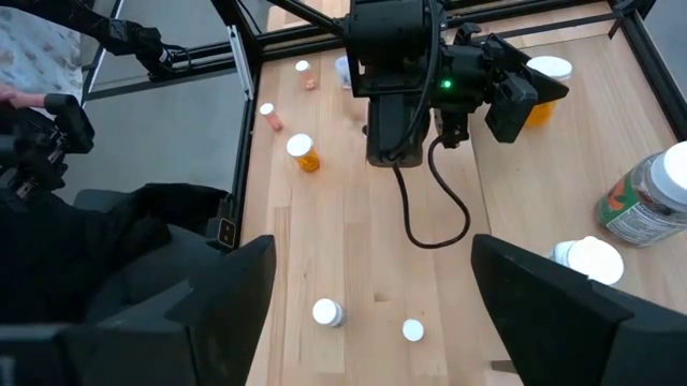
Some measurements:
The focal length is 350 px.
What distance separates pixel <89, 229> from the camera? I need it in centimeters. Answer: About 72.6 centimeters.
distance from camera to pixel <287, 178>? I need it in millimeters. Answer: About 657 millimeters.
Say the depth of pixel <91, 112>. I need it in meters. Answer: About 2.185 meters.
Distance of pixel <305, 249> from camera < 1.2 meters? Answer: Yes.
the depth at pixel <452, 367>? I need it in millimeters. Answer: About 467 millimeters.
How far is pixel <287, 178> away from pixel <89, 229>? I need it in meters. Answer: About 0.447 meters.
